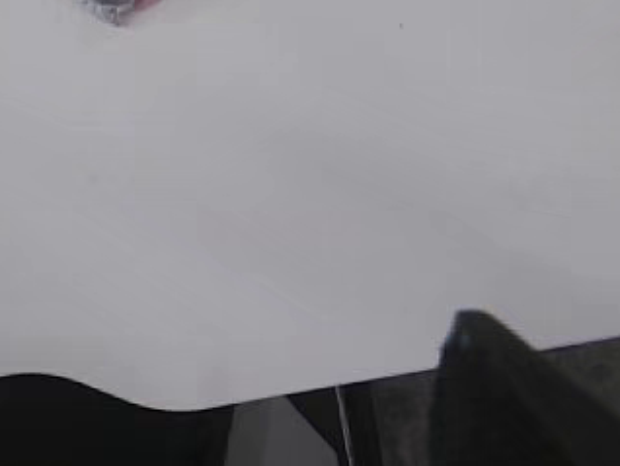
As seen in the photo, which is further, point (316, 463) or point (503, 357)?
point (316, 463)

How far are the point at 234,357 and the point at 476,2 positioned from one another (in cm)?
14.4

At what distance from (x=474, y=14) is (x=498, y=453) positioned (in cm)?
22.9

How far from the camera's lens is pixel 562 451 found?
0.297 ft

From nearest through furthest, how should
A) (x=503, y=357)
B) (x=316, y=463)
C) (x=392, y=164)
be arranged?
(x=503, y=357)
(x=392, y=164)
(x=316, y=463)

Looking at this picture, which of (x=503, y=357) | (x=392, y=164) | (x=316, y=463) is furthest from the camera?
(x=316, y=463)

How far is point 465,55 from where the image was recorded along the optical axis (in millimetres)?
313

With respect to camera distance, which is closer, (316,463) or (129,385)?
(129,385)

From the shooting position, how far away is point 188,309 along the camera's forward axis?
334 mm

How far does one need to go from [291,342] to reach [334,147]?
6.9 centimetres

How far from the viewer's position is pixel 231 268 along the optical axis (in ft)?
1.084

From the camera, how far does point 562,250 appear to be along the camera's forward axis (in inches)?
12.83

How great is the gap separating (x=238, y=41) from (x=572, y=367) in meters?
0.895

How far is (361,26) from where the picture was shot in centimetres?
31.2

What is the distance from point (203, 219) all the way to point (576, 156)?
0.123 metres

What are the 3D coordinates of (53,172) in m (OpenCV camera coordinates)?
(-0.089, -0.021, 0.325)

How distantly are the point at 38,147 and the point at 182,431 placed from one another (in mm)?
574

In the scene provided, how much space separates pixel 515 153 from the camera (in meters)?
0.320

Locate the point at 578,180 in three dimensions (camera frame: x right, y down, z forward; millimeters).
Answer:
(86, -18, 321)

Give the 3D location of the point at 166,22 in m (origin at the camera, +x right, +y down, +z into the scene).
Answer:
(-0.048, -0.070, 0.313)

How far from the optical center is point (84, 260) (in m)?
0.331

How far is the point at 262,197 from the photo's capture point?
1.066 feet
